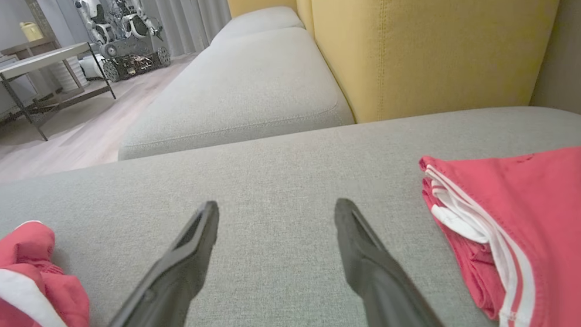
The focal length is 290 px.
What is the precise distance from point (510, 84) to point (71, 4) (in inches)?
168.76

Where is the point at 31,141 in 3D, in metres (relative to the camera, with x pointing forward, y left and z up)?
(1.833, 1.755, 0.153)

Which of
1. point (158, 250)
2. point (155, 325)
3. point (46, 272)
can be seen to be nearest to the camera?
point (155, 325)

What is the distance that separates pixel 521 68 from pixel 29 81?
3258 mm

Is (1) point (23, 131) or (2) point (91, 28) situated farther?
(2) point (91, 28)

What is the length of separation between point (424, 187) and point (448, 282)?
0.346 ft

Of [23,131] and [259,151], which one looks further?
[23,131]

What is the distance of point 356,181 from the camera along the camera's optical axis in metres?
0.32

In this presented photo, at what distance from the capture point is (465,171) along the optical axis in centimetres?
27.1

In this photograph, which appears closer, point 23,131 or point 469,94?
point 469,94

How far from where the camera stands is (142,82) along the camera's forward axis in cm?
269.7

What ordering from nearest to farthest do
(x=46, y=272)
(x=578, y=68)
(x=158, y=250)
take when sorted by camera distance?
(x=46, y=272), (x=158, y=250), (x=578, y=68)

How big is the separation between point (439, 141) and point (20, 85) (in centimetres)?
316.4

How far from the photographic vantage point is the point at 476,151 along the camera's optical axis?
34.1cm

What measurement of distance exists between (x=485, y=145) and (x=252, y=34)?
1322 mm

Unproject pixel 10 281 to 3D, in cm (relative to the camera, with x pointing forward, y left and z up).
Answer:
(17.4, 19.1, -8.0)

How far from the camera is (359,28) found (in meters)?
0.56

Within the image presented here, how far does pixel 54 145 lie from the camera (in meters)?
1.69

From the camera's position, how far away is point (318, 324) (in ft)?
0.64

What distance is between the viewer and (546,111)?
43.4 cm

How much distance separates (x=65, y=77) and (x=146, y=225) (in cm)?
340.8

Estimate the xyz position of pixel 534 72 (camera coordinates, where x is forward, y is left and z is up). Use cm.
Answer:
(52.6, -42.5, 15.8)

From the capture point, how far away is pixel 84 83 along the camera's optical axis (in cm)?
298.0
